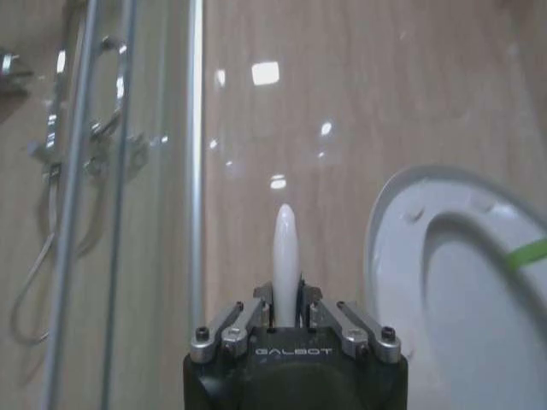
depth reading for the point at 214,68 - 107.1 centimetres
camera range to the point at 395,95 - 98.8 centimetres
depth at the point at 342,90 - 100.8 centimetres
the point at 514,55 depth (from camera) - 98.9 centimetres
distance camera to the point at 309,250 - 87.4 centimetres
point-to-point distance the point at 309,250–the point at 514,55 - 91.0 centimetres
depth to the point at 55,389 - 35.7 centimetres
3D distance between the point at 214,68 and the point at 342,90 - 48.6 centimetres
